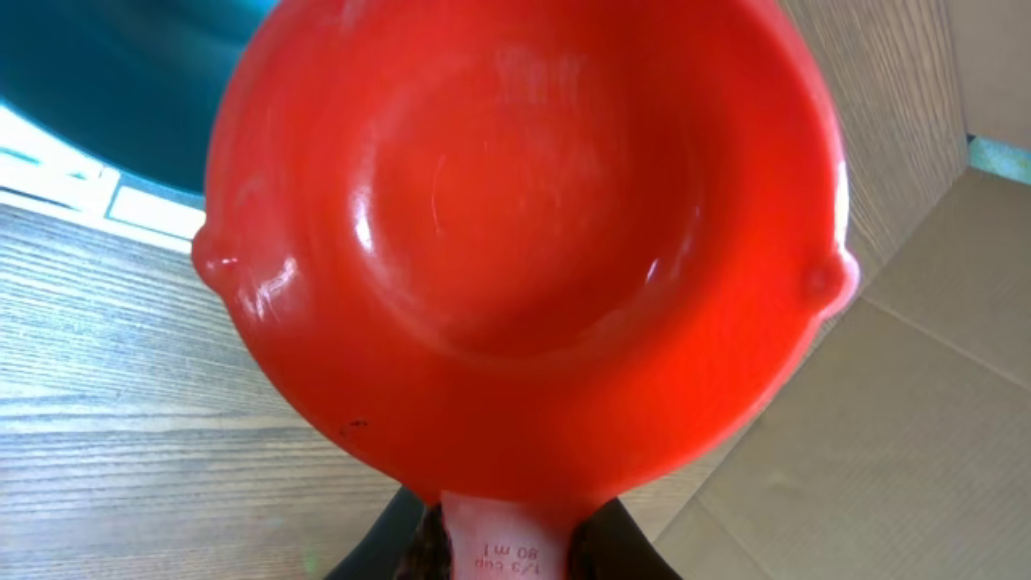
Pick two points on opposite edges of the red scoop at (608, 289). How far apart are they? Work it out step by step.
Real size ~ 9.5 cm
Edge pixels: (215, 289), (852, 289)
Size in the image = 852 - 215 = 637 px
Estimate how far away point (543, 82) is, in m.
0.089
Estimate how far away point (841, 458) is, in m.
0.726
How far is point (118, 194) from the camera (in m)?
0.211
